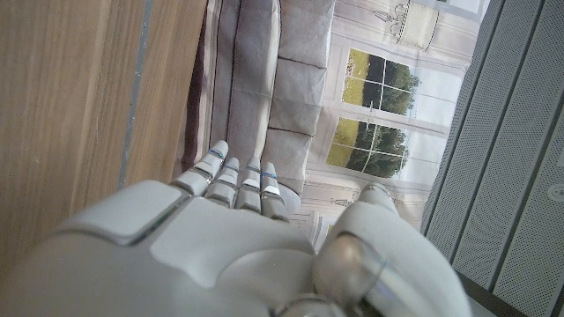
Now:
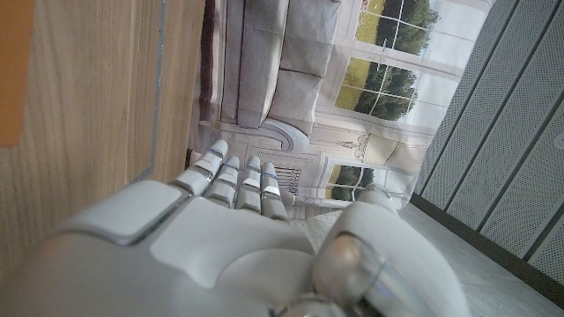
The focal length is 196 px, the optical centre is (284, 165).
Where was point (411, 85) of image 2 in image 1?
[402, 143]
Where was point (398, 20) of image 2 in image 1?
[382, 84]
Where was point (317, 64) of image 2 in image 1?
[306, 124]
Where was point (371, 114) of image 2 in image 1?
[364, 171]
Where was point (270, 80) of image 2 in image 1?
[259, 139]
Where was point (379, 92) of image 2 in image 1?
[370, 150]
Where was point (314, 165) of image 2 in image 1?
[307, 227]
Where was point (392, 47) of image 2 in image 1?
[379, 108]
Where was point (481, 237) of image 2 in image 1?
[496, 299]
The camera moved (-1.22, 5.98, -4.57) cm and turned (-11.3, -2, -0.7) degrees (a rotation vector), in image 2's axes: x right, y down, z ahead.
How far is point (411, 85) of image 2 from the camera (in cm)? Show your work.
In image 1: (402, 143)
Lens distortion: small, but non-square pixels can throw off triangulation
Depth ≈ 65.8 cm
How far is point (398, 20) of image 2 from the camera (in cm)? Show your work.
In image 1: (382, 84)
Lens distortion: small, but non-square pixels can throw off triangulation
Depth ≈ 59.5 cm
